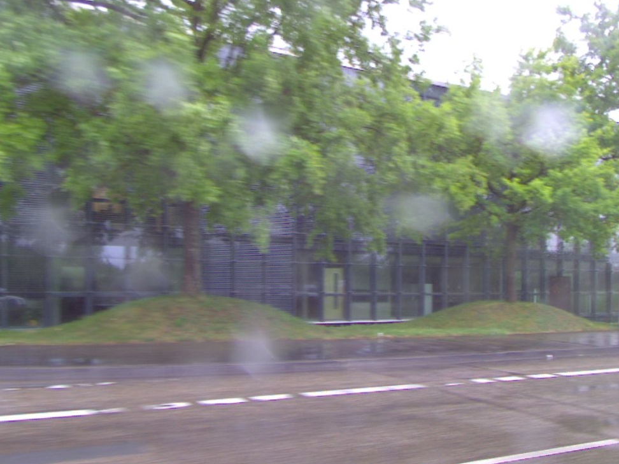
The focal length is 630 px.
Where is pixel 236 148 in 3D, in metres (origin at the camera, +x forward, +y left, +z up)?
(12.75, 1.47, 1.60)

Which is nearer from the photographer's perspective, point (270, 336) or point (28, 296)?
point (270, 336)

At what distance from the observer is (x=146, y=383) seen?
27.5ft

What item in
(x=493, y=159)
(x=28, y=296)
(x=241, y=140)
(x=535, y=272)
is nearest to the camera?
(x=241, y=140)

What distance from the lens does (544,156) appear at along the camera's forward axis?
62.3 ft

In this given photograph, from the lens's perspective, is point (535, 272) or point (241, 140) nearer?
point (241, 140)

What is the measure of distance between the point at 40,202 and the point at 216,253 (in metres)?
6.28

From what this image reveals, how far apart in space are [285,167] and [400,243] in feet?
57.4

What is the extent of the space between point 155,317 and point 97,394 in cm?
639

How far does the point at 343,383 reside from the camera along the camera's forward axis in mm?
8481

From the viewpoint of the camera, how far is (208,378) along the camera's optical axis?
8.99m

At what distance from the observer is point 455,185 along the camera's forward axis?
15.9m

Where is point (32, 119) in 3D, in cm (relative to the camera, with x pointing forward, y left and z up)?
(1084, 471, 183)

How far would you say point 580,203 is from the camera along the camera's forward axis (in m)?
17.3

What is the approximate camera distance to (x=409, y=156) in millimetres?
14421

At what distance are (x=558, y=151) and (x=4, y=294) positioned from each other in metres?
17.7

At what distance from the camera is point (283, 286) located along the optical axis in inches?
983

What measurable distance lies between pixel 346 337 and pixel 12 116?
769cm

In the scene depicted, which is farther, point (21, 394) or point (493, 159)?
point (493, 159)

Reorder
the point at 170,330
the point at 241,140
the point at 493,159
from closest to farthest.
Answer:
the point at 241,140, the point at 170,330, the point at 493,159

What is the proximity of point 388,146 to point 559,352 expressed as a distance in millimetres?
5748

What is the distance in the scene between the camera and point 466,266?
2952 cm

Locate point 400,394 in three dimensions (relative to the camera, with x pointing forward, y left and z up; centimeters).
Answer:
(799, -119, -203)
